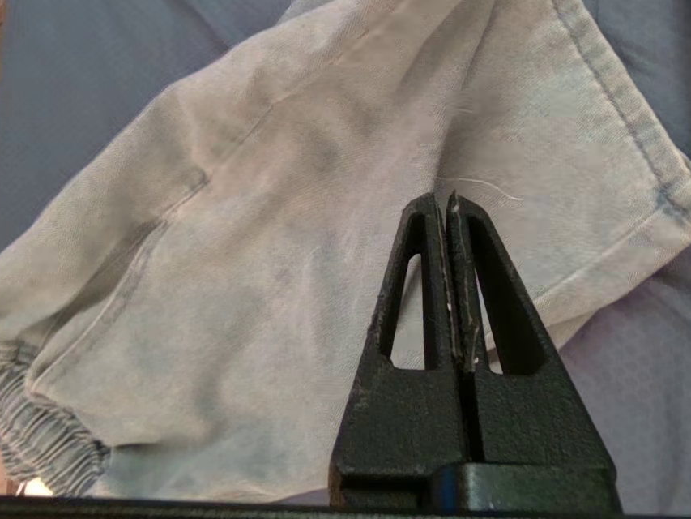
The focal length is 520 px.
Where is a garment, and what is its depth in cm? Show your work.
Position in the image: (162, 321)
Edges: (1, 440), (606, 45)
Apparent size = √((606 − 1)² + (440 − 45)²) = 723 px
Physical size ≈ 47.6 cm
Depth = focal length × physical size / apparent size = 520 × 47.6 / 723 = 34.2 cm
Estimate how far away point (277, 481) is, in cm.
31.7
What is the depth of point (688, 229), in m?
0.277
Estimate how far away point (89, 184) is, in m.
0.357
